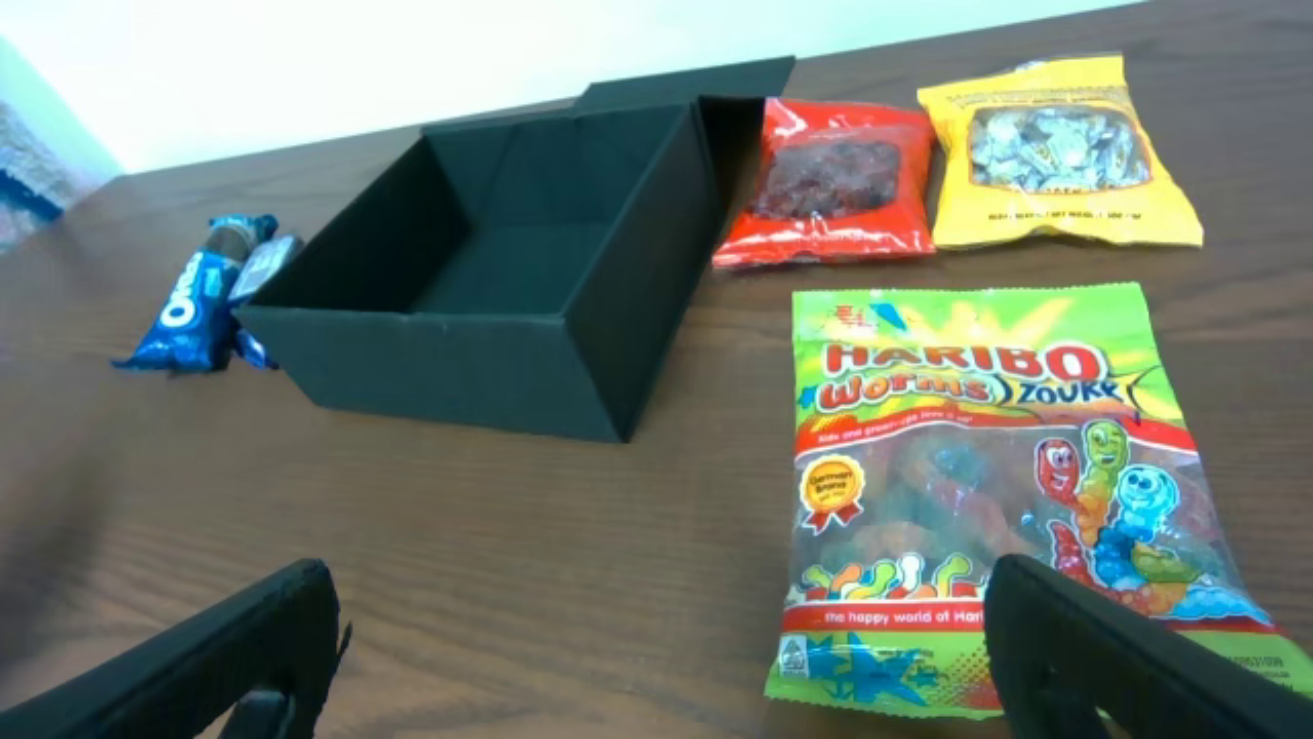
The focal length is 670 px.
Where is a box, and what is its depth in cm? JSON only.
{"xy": [462, 255], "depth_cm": 45.7}
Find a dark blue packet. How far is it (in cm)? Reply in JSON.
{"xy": [185, 345], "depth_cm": 44.1}
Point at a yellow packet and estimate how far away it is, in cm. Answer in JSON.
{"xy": [1055, 171], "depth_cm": 32.3}
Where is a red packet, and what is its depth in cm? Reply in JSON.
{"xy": [836, 206], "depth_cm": 34.7}
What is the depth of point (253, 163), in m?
0.773
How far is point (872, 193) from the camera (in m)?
0.346
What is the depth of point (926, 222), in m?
0.335
